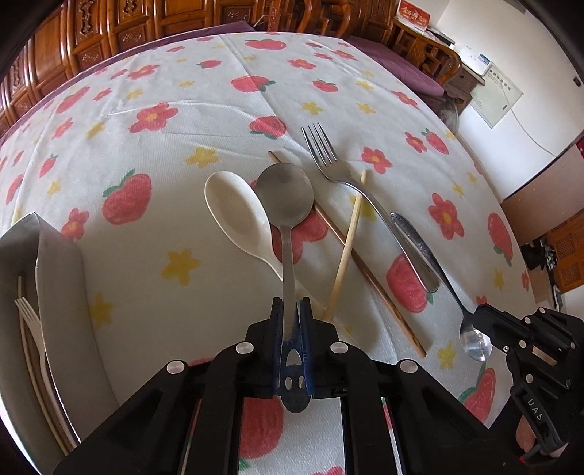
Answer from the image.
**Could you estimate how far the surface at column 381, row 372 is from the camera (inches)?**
2.7 in

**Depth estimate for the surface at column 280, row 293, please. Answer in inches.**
5.6 in

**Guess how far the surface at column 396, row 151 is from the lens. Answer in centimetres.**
21.9 cm

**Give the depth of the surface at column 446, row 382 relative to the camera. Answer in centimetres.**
13.6 cm

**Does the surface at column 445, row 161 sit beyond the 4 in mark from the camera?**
yes

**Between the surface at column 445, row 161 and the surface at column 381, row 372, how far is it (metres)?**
0.301 m

